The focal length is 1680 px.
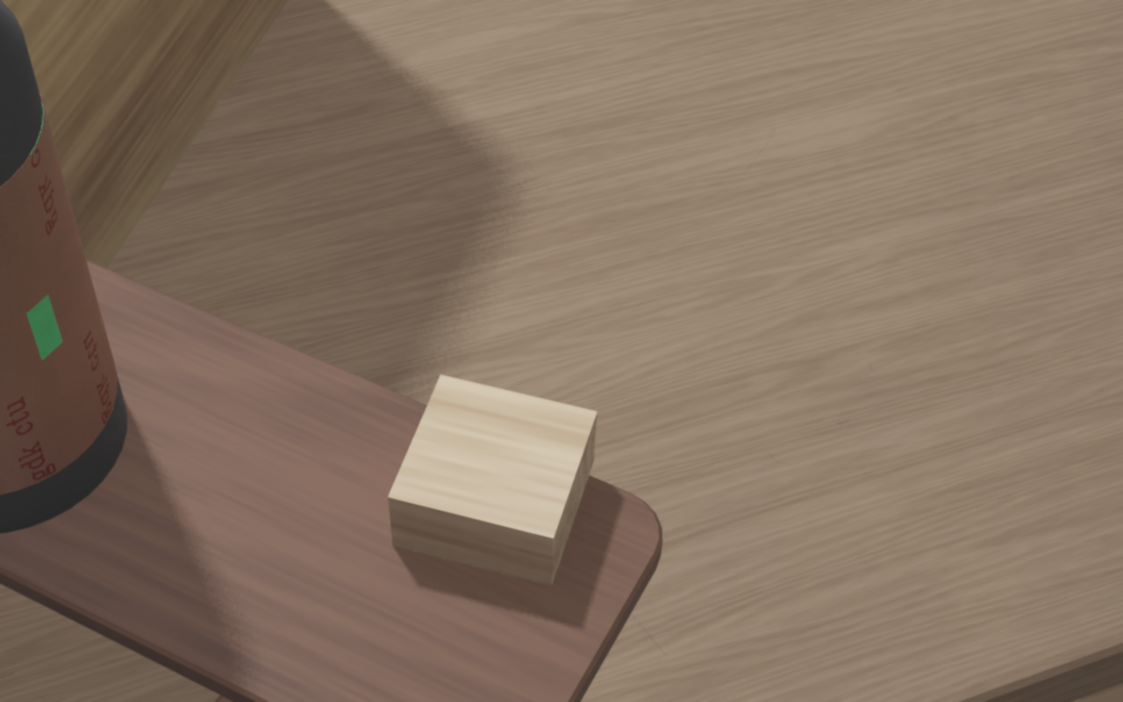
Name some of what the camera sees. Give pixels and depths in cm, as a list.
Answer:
- block [493, 479]: 39.2 cm

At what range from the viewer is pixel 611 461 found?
599mm

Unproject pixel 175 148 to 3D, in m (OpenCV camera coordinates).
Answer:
(-0.158, -0.083, 0.687)

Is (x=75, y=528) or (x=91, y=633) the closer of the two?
(x=75, y=528)

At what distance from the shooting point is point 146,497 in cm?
41.1

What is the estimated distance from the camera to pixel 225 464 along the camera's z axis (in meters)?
0.418

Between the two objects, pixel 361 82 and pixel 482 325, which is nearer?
pixel 482 325

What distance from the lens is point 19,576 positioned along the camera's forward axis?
39.5cm

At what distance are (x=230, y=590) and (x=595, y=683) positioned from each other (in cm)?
17.9

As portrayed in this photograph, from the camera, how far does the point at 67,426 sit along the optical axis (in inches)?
15.37

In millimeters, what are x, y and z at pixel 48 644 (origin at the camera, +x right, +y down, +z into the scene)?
(-166, 95, 545)

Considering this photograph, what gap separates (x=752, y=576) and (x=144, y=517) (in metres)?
0.234

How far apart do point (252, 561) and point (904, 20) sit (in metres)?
0.477

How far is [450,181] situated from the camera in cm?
69.1

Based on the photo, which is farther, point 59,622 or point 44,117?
point 59,622

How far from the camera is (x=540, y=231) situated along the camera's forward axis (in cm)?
67.3

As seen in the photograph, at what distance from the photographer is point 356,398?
43.3 centimetres
